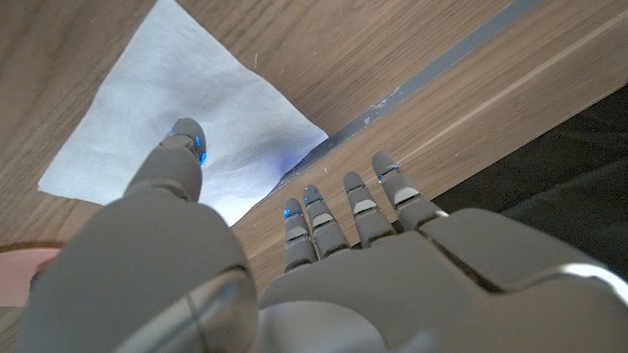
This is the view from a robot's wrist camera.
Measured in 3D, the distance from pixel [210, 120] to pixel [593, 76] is 37.5 centimetres.
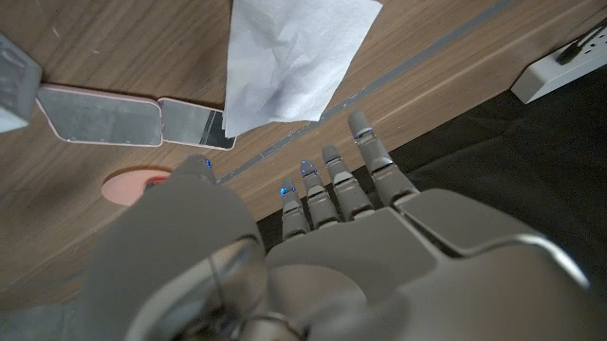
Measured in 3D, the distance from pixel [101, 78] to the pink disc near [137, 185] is 16.1 centimetres.
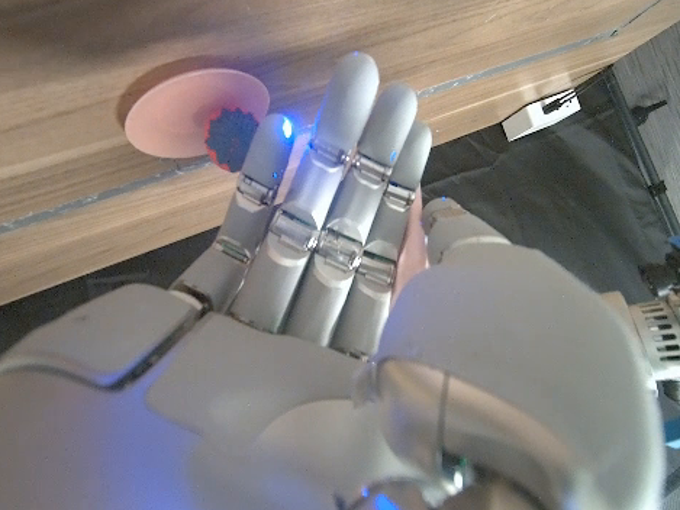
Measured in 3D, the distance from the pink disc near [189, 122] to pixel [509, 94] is 52.2 centimetres.
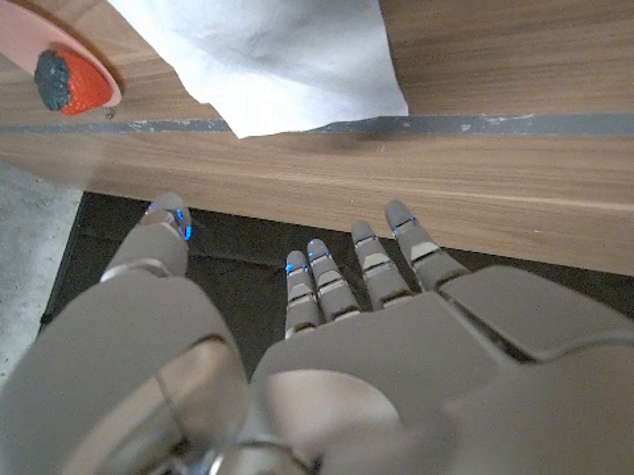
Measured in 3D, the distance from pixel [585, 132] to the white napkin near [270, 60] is 17.8 centimetres.
